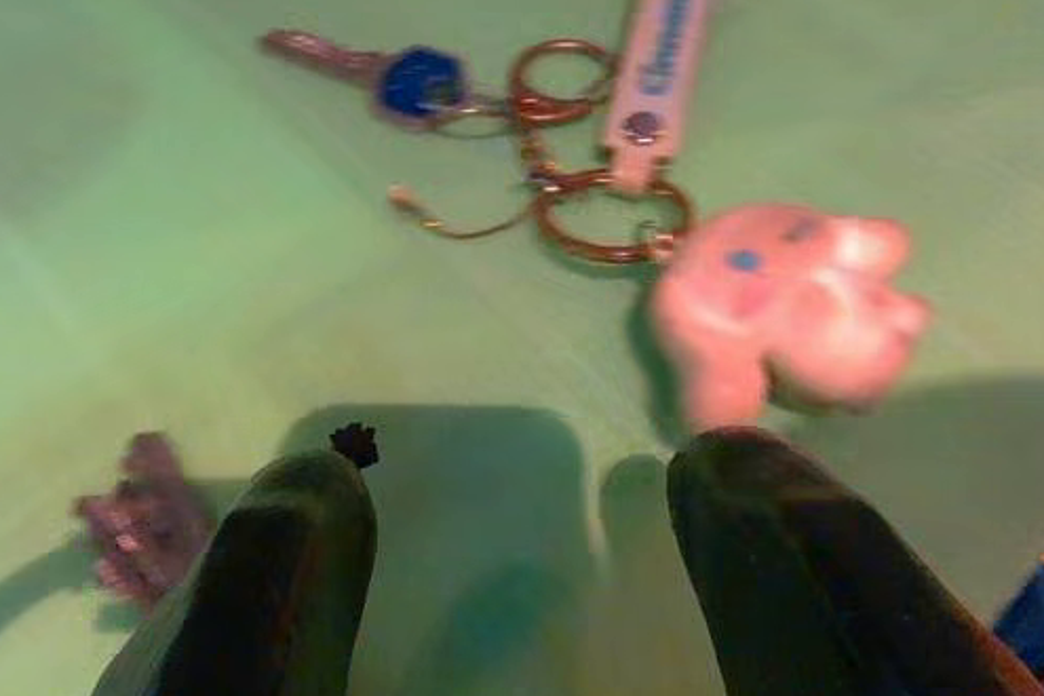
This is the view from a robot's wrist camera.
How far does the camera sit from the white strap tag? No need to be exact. 17 cm.
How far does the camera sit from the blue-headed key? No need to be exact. 17 cm.
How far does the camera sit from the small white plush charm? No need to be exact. 13 cm.
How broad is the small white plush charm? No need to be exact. 4 cm.
